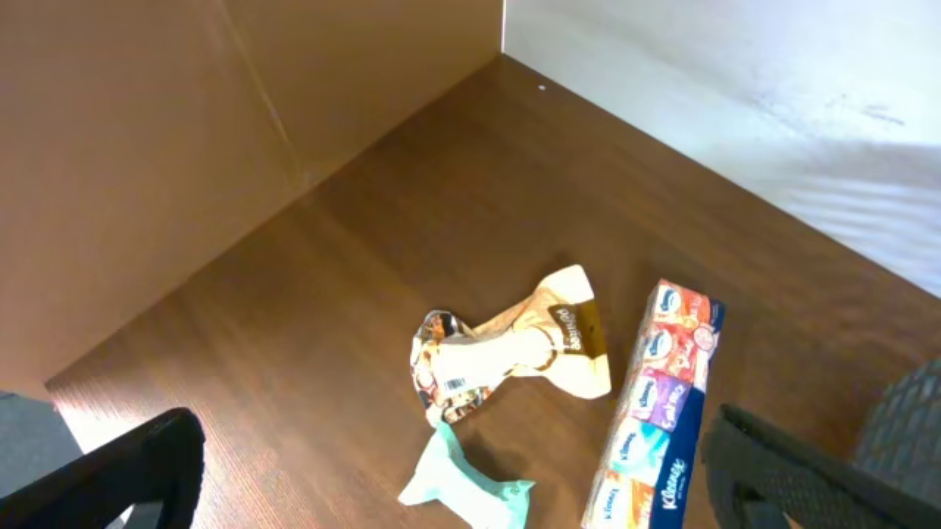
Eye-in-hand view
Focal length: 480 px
> If the teal packet at 488,501 were shoved sideways into the colourful tissue pack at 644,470, which side of the teal packet at 488,501 would take the hit, right or left, as the camera sees it?
A. right B. left
A.
> If you removed whichever of the teal packet at 488,501 or the colourful tissue pack is further left in the image, which would remain?
A. the teal packet B. the colourful tissue pack
B.
> If the picture loses rows of pixels from its bottom, does the beige snack packet at 540,340 outlast the colourful tissue pack?
A. no B. yes
B.
> In pixel coordinates with the origin at the top-left and y increasing downward, which has the smaller y value: the colourful tissue pack or the beige snack packet at 540,340?
A. the colourful tissue pack B. the beige snack packet
B.
